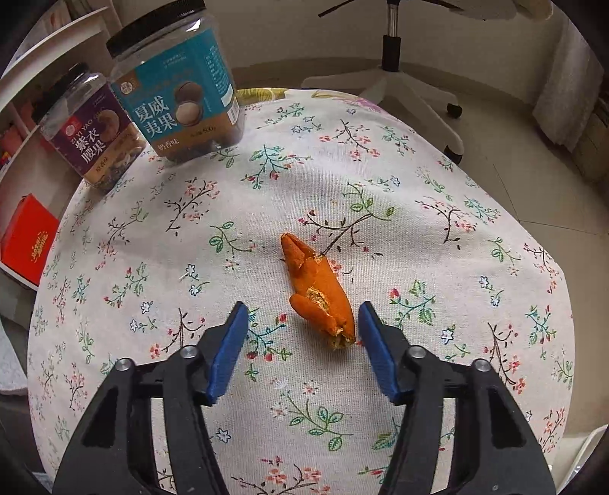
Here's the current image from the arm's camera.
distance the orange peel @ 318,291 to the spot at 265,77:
43.1 in
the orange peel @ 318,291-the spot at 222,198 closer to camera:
the orange peel @ 318,291
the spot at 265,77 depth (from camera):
33.3 in
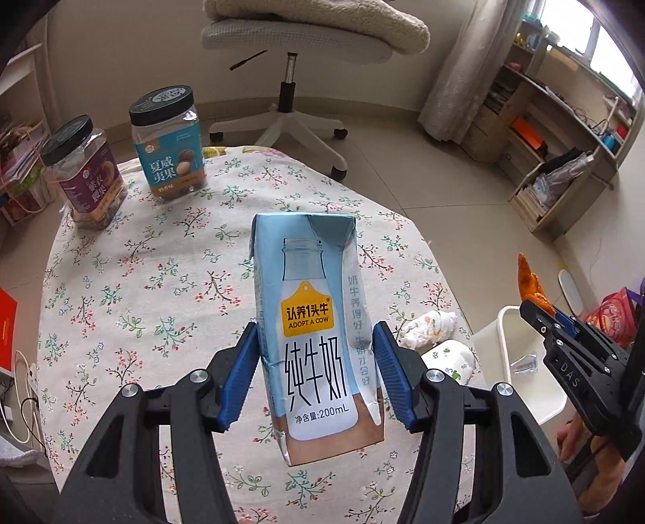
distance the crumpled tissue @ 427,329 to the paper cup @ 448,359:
1.8 in
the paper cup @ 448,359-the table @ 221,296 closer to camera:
the paper cup
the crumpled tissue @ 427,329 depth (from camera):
10.1 in
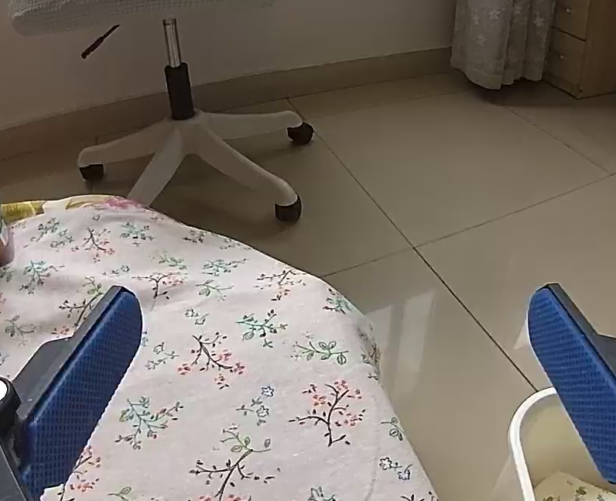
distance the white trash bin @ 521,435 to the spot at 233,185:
33.2 in
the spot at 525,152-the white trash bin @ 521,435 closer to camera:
the white trash bin @ 521,435
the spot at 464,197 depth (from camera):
38.1 in
